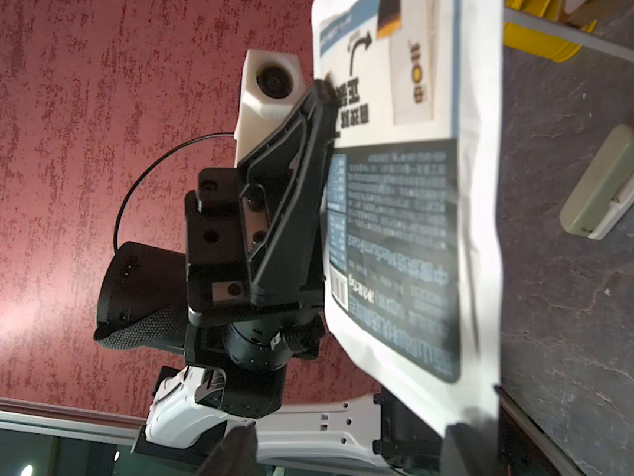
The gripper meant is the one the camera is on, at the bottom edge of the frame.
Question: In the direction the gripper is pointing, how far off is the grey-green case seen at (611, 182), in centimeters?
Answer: Ignoring sideways offset, the grey-green case seen at (611, 182) is ahead of the fingertips along the gripper's axis by 26.1 centimeters.

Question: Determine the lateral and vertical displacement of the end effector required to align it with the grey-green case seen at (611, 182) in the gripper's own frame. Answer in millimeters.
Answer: The sideways and vertical offset from the gripper's axis to the grey-green case seen at (611, 182) is 229 millimeters to the right and 37 millimeters down.

